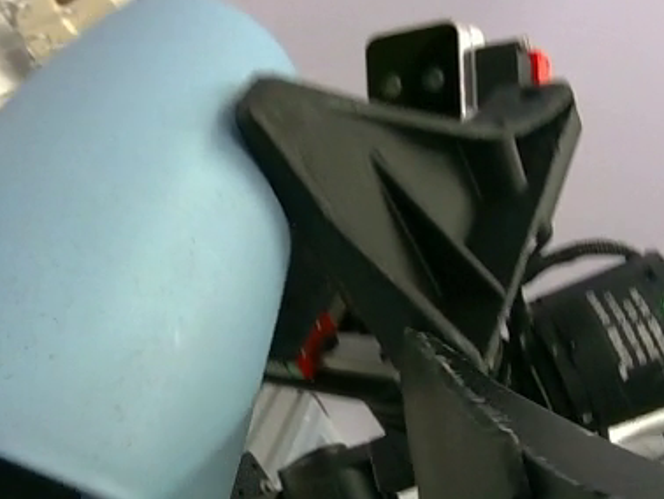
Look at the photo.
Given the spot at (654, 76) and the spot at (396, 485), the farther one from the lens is the spot at (654, 76).
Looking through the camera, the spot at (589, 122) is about 67 cm away.
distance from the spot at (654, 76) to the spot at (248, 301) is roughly 63 cm
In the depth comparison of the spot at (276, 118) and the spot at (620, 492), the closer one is the spot at (620, 492).
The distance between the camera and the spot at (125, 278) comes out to 11 cm.
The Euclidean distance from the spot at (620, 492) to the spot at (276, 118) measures 8 cm.
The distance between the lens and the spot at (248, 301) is 13 cm.
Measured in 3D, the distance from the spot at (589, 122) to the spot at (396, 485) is 41 cm.
